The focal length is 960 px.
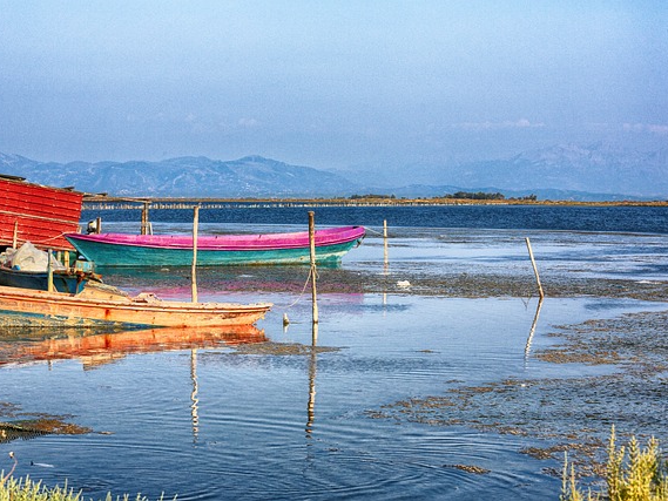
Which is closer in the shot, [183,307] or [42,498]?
[42,498]

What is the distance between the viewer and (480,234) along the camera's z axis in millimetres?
75327

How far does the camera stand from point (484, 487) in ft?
35.3

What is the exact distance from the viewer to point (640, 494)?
22.1 feet

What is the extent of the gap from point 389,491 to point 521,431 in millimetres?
3113

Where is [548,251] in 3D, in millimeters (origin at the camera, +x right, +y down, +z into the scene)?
(11829, 65, 52923)

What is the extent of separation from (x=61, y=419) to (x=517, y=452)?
6271 mm

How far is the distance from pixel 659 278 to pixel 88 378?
24.9 meters

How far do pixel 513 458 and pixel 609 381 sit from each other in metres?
5.12

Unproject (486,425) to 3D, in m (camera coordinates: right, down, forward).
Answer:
(2.12, 2.43, 13.31)

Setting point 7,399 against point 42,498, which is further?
point 7,399

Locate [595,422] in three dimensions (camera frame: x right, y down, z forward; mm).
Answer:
(3668, 2418, 13473)

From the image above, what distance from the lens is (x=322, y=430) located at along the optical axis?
42.8 ft

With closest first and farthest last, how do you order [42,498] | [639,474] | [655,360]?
[639,474], [42,498], [655,360]

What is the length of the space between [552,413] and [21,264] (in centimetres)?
1456

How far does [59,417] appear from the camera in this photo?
13.6 m

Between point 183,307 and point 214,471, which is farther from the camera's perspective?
point 183,307

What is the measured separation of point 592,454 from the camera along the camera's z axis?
1189cm

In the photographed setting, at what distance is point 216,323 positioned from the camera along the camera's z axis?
22.1 metres

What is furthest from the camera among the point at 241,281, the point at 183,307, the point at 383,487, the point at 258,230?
the point at 258,230

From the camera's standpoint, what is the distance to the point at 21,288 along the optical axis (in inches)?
914

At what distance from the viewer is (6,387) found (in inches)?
606

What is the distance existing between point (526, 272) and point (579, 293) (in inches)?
265
